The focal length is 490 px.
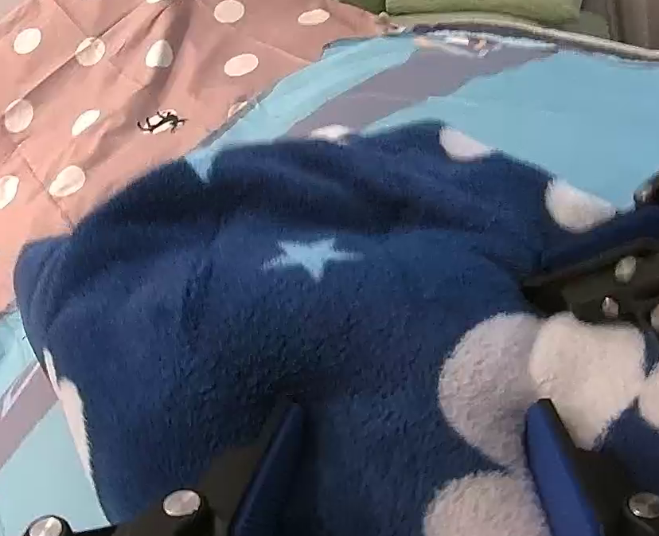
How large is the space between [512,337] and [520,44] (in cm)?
56.5

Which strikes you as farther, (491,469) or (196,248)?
(196,248)

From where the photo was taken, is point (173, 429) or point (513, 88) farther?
point (513, 88)

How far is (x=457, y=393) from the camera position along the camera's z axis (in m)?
0.115

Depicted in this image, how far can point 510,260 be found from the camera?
0.153 metres

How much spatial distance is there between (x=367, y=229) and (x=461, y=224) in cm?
3.4

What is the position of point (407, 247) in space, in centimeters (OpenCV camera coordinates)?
(2.5, -0.7, 15.6)

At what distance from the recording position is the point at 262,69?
87.6cm

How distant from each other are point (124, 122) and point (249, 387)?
849 millimetres

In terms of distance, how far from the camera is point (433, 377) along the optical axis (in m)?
0.119

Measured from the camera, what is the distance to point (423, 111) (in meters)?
0.411

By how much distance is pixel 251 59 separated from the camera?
0.905m

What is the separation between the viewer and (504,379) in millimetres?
117

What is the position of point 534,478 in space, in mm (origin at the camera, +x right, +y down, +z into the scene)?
(43, 46, 93)

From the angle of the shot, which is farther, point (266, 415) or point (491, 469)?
point (266, 415)

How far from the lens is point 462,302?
0.443 feet

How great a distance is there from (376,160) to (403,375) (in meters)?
0.102
